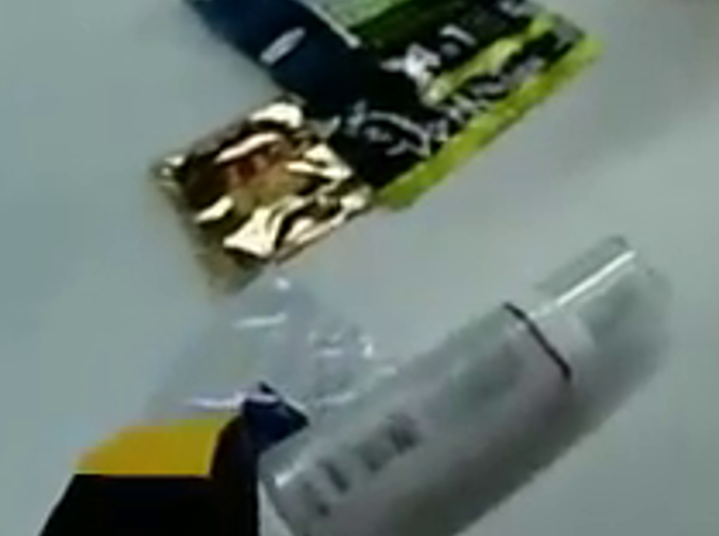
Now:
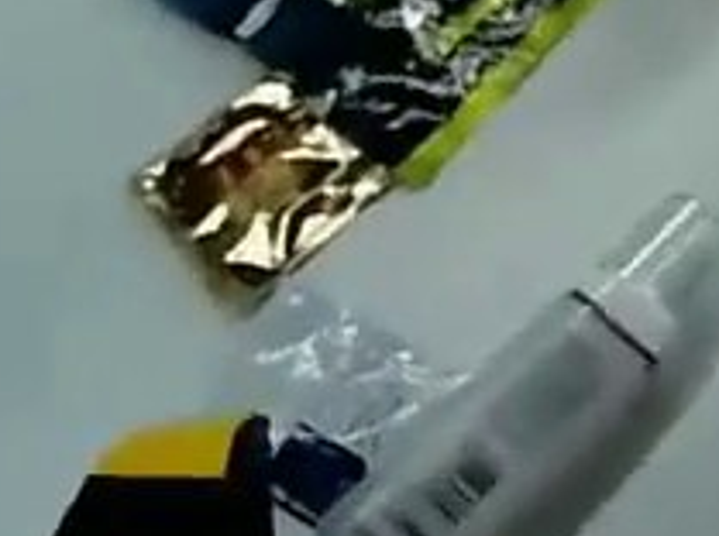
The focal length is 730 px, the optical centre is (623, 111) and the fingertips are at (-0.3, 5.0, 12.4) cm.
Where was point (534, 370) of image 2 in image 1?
[470, 368]
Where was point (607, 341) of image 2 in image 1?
[534, 352]
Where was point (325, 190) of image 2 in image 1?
[317, 199]
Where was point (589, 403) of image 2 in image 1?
[508, 396]
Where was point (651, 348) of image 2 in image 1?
[569, 363]
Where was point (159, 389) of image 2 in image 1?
[146, 348]
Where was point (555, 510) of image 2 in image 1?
[475, 483]
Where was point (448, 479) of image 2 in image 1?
[377, 440]
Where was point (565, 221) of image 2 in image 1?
[518, 251]
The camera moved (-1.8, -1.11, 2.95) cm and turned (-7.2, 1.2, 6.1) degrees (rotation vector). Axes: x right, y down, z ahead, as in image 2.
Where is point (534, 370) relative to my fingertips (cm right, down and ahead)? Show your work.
Same point in image 1: (470, 368)
Lens distortion: large, but it has little effect on this depth
Without the rotation = (470, 368) rotated by (7.2, -1.2, -6.1) degrees = (482, 285)
Disparity in y = 285 − 370 = -85 px
Pixels from centre = 285 − 111 = 174 px
Depth = (focal length × move down − pixels from centre × move ahead) / disparity = (730 × (-1.11) − 174 × 2.95) / (-85) = (-810.3 − 513.3) / (-85) = -1323.6 / (-85) = 15.6 cm
Right of the camera ≈ -2.0 cm
Down from the camera ≈ 5.8 cm
Offset = (right, down, depth) − fingertips = (-2.0, 5.8, 15.6) − (-0.3, 5.0, 12.4) = (-1.7, 0.8, 3.2) cm
Is that point where the fingertips would close? no
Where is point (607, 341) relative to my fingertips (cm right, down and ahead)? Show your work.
Same point in image 1: (534, 352)
Lens distortion: small
Without the rotation = (534, 352) rotated by (7.2, -1.2, -6.1) degrees = (542, 263)
Disparity in y = 263 − 341 = -78 px
Pixels from centre = 263 − 111 = 152 px
Depth = (focal length × move down − pixels from centre × move ahead) / disparity = (730 × (-1.11) − 152 × 2.95) / (-78) = (-810.3 − 448.4) / (-78) = -1258.7 / (-78) = 16.1 cm
Right of the camera ≈ -0.4 cm
Down from the camera ≈ 5.3 cm
Offset = (right, down, depth) − fingertips = (-0.4, 5.3, 16.1) − (-0.3, 5.0, 12.4) = (-0.1, 0.3, 3.7) cm
Is that point where the fingertips would close? no
